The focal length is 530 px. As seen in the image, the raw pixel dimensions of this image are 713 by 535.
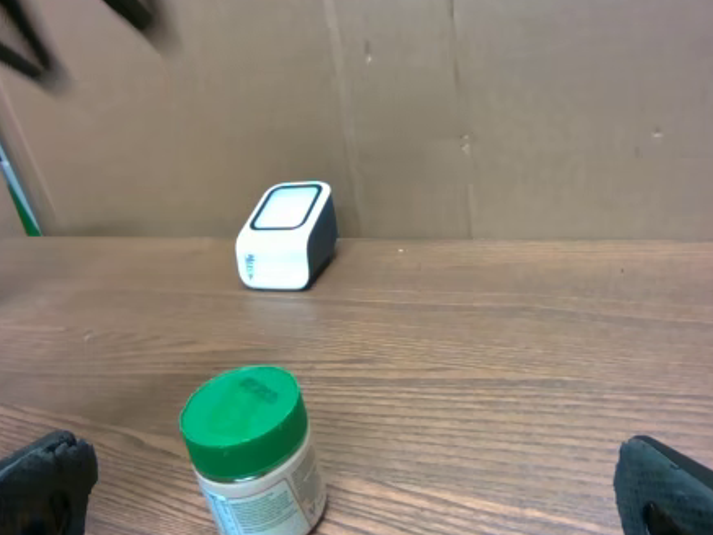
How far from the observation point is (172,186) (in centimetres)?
81.1

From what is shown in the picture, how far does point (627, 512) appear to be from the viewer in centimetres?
9.3

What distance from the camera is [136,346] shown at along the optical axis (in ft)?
1.752

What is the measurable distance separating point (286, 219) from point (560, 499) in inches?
15.99

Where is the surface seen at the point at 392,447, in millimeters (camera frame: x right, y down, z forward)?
(24, 120, 353)

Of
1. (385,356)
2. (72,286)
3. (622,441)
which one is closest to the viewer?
(622,441)

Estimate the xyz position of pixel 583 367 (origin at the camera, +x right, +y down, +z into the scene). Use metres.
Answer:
(0.170, 0.075, 0.393)

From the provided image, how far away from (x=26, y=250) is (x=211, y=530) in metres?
0.774

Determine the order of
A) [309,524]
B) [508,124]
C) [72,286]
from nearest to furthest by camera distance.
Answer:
[309,524]
[508,124]
[72,286]

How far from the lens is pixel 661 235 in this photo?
21.86 inches

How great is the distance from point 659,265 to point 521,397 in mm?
242

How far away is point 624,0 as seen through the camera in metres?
0.479

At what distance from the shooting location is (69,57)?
780mm

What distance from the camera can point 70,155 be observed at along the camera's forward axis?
87.3 cm

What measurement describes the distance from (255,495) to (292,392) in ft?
0.178

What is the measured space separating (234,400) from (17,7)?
261mm

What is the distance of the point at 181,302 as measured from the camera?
2.014ft

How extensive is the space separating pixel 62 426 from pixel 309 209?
1.047ft

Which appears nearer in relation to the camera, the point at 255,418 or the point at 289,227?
the point at 255,418

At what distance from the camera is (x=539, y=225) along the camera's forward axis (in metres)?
0.605

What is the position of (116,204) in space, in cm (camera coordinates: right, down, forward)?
(-39.8, -10.4, 88.3)

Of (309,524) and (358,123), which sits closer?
(309,524)
